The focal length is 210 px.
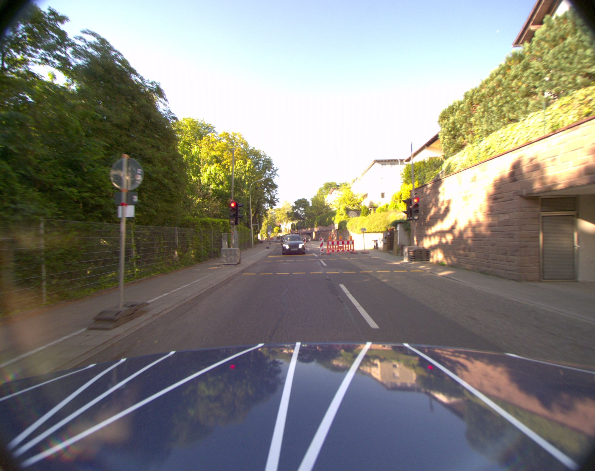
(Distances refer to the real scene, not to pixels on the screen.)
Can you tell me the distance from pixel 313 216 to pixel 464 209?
5771cm

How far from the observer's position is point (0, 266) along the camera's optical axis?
146 inches

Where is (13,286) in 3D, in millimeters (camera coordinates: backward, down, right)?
(-4004, 936, -5471)

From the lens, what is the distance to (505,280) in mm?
6424

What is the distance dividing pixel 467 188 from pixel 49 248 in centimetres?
1236

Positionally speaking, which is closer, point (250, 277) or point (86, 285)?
point (86, 285)

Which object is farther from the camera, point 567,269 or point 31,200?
point 567,269

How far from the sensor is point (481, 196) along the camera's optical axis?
23.6 feet

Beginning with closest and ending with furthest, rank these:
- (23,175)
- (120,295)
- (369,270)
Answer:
(23,175) → (120,295) → (369,270)

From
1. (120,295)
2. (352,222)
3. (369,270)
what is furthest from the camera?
(352,222)

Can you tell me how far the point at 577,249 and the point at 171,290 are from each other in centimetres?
1183

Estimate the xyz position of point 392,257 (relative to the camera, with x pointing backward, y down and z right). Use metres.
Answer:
(-13.27, 1.26, 5.94)

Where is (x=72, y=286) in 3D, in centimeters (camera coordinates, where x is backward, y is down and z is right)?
(-513, 120, -554)

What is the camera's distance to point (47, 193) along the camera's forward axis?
5.05m

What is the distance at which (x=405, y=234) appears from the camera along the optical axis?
13.5m

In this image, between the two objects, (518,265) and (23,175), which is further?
(518,265)

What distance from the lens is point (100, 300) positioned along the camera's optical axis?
5439mm

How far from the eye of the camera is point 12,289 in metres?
3.96

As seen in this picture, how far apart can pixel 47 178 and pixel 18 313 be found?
9.77 feet

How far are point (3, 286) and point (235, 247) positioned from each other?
577 inches

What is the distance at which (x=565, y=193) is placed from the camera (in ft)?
16.2

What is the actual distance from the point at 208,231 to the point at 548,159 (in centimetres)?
1416

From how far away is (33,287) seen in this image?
4.31 m
